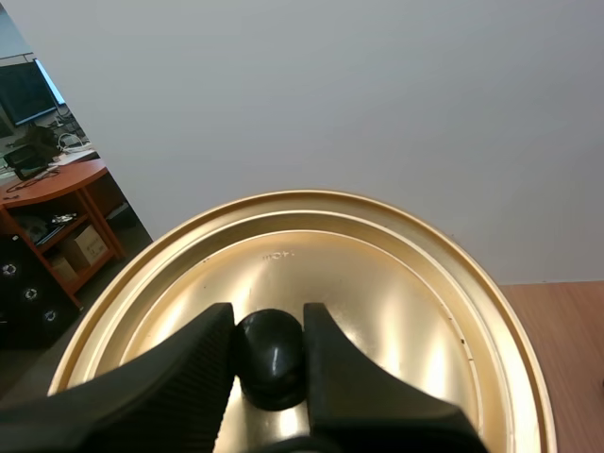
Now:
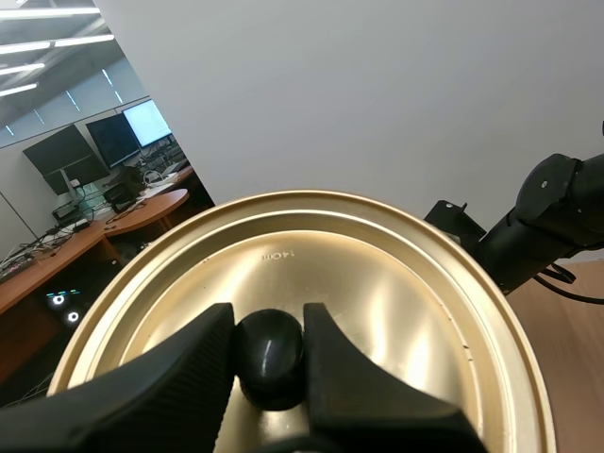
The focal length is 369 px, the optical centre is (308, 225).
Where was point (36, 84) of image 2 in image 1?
out of view
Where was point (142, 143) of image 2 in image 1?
[59, 101]
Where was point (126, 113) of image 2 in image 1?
[38, 63]
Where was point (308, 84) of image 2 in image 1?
[242, 56]
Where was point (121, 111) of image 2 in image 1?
[32, 60]
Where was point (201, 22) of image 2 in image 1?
out of view
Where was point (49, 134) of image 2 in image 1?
out of view
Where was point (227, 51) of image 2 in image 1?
out of view
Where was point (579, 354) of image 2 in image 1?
hidden
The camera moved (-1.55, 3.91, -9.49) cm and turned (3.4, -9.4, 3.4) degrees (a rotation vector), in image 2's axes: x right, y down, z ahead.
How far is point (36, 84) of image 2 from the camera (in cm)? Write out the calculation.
Same point in image 1: out of view, so can't triangulate
Estimated depth ≈ 339.7 cm
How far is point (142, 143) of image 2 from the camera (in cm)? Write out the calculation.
Same point in image 1: (59, 101)
Lens distortion: small
Without the rotation = (59, 101) rotated by (-3.4, 9.4, -3.4) degrees = (137, 146)
Disparity in x = 137 - 142 = -5 px, too small to triangulate
Estimated depth ≈ 338.1 cm
